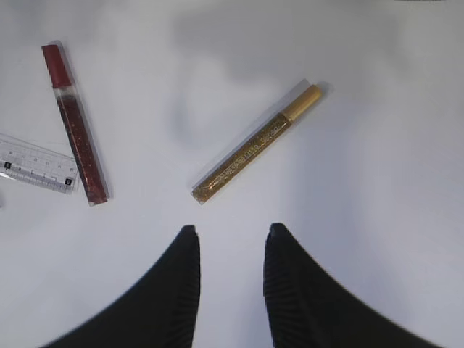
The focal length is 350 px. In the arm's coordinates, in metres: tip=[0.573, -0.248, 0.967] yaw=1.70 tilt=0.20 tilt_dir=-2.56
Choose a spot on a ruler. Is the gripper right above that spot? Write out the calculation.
Ruler: pixel (32, 164)
Spot straight below the gripper: (244, 138)
Offset right in the image: about -0.177 m
Offset up in the image: about -0.023 m
Image right, in the arm's axes = (cos(yaw), sin(yaw)) = (cos(1.70), sin(1.70)) = (-0.129, 0.992)
Image up, in the arm's axes = (-sin(yaw), cos(yaw)) = (-0.992, -0.129)
Move = offset right * image right + offset up * image up = -0.177 * (-0.129, 0.992) + (-0.023) * (-0.992, -0.129) = (0.046, -0.173) m
New position = tip + move = (0.573, -0.248) + (0.046, -0.173) = (0.619, -0.421) m
Length of the move = sqrt(0.046^2 + (-0.173)^2) = 0.179 m
Lined up (within 0.02 m)? 0.179 >= 0.02, so no
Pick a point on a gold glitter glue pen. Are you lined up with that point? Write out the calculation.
Gold glitter glue pen: pixel (272, 130)
Spot straight below the gripper: (244, 138)
Offset right in the image: about 0.022 m
Offset up in the image: about 0.009 m
Image right, in the arm's axes = (cos(yaw), sin(yaw)) = (cos(1.70), sin(1.70)) = (-0.129, 0.992)
Image up, in the arm's axes = (-sin(yaw), cos(yaw)) = (-0.992, -0.129)
Move = offset right * image right + offset up * image up = 0.022 * (-0.129, 0.992) + 0.009 * (-0.992, -0.129) = (-0.012, 0.021) m
New position = tip + move = (0.573, -0.248) + (-0.012, 0.021) = (0.561, -0.227) m
Length of the move = sqrt((-0.012)^2 + 0.021^2) = 0.024 m
Lined up (within 0.02 m)? 0.024 >= 0.02, so no
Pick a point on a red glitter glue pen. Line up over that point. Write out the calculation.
Red glitter glue pen: pixel (67, 96)
Spot straight below the gripper: (244, 138)
Offset right in the image: about -0.142 m
Offset up in the image: about 0.034 m
Image right, in the arm's axes = (cos(yaw), sin(yaw)) = (cos(1.70), sin(1.70)) = (-0.129, 0.992)
Image up, in the arm's axes = (-sin(yaw), cos(yaw)) = (-0.992, -0.129)
Move = offset right * image right + offset up * image up = -0.142 * (-0.129, 0.992) + 0.034 * (-0.992, -0.129) = (-0.015, -0.145) m
New position = tip + move = (0.573, -0.248) + (-0.015, -0.145) = (0.558, -0.393) m
Length of the move = sqrt((-0.015)^2 + (-0.145)^2) = 0.146 m
Lined up before moving (within 0.02 m)? 0.146 >= 0.02, so no
